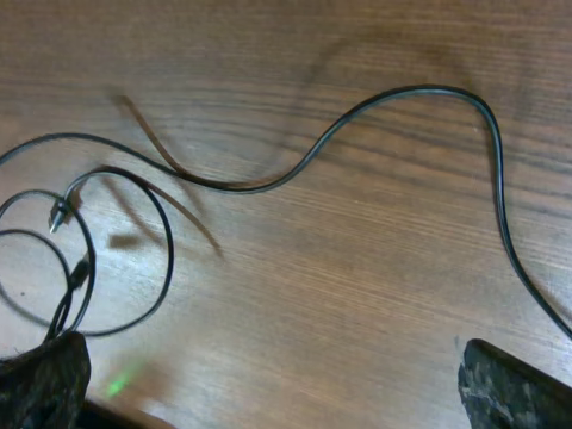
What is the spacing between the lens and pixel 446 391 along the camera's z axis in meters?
0.233

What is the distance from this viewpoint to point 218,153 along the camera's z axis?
224 millimetres

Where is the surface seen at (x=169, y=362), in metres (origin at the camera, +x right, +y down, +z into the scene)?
(-0.099, 0.126, 0.325)

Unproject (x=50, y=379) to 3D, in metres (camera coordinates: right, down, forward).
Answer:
(-0.049, 0.034, 0.078)

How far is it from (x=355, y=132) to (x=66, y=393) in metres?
0.157

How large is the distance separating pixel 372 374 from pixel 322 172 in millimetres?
138

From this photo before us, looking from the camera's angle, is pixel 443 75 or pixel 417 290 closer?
pixel 443 75

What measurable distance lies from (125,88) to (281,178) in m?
0.110

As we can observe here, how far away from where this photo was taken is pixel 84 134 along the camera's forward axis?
0.838 feet

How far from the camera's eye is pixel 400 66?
0.562 ft

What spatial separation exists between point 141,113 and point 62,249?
0.158m

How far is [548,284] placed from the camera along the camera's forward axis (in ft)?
0.611

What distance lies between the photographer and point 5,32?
0.246m

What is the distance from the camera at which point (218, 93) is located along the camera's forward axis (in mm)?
208

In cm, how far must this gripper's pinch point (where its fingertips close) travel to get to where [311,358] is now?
18.0

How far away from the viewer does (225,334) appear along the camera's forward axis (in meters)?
0.284

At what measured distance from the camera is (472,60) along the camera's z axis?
6.33 inches

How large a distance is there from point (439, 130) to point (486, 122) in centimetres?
1.9

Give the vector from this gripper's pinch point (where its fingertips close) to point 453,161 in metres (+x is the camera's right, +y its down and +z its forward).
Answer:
(0.079, -0.059, 0.085)

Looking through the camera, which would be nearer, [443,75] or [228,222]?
[443,75]

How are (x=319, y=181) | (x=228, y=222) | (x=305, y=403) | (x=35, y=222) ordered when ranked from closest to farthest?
(x=319, y=181) → (x=228, y=222) → (x=305, y=403) → (x=35, y=222)

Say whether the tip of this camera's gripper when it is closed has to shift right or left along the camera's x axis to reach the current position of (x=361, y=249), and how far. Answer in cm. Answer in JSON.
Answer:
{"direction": "right", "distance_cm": 4.4}

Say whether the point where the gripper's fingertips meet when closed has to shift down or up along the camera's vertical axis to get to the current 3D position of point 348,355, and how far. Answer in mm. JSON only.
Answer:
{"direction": "down", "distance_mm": 56}

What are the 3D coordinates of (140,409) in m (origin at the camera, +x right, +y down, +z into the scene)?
(-0.144, 0.192, 0.375)

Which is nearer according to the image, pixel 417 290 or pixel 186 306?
pixel 417 290

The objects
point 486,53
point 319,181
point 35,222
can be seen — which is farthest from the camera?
point 35,222

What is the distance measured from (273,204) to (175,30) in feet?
0.352
